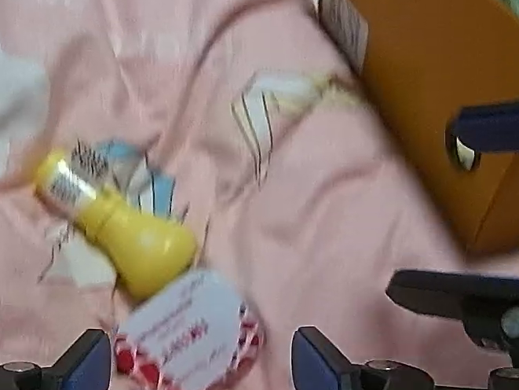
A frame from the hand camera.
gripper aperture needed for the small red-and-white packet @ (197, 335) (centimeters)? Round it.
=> Around 6 centimeters across.
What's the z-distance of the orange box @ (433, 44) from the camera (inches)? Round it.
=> It's about 10 inches away.
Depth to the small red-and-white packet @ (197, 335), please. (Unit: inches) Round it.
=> 10 inches.
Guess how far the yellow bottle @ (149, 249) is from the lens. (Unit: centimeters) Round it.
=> Somewhere near 27 centimeters.
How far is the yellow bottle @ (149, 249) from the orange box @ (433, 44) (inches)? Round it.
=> Looks like 7 inches.
